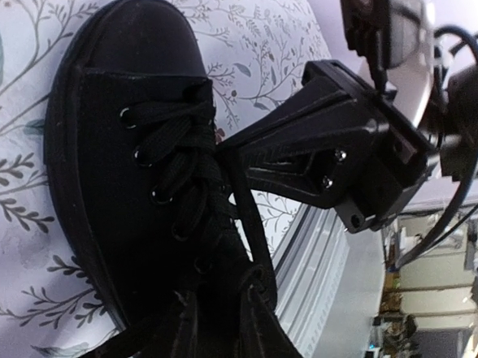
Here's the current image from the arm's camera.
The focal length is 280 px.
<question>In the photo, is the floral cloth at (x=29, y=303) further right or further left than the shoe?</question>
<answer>left</answer>
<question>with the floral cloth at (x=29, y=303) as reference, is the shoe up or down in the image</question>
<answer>up</answer>
